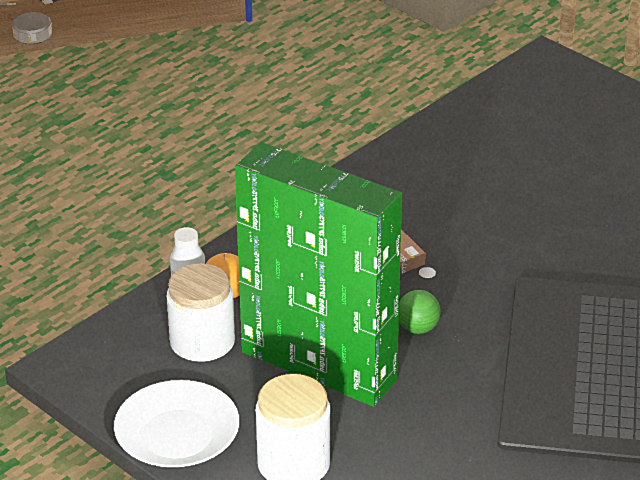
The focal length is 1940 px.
how far between the jar at [200, 312] and the box at [319, 271]
Roughly is fine. Say it as you would aloud.
eighteen centimetres
Can you tell if the jar at [200, 312] is more than 390 centimetres away from the camera? (yes/no)
no
How far away from the viewer does the spot at pixel [280, 381] sit? Roughly is fine. Say it as you would aloud.
two hundred thirty centimetres
Estimate, in the real 3D scene, the distance from the plate at [176, 423] to the spot at pixel [280, 381]. Roughly is fine. Say it as you would aloud.
eighteen centimetres
Which one's further back, the spot at pixel [48, 98] or the plate at [176, 423]?
the spot at pixel [48, 98]
For the log: distance between the spot at pixel [224, 421] and the spot at pixel [48, 98]? Roughly is fine. Say it as you would aloud.
one hundred eighty-six centimetres
Which one is closer to the lens, the spot at pixel [224, 421] or the spot at pixel [462, 37], in this image?
the spot at pixel [224, 421]
Which is the closer of the two, the box at [319, 271] or the spot at pixel [368, 71]?
the box at [319, 271]
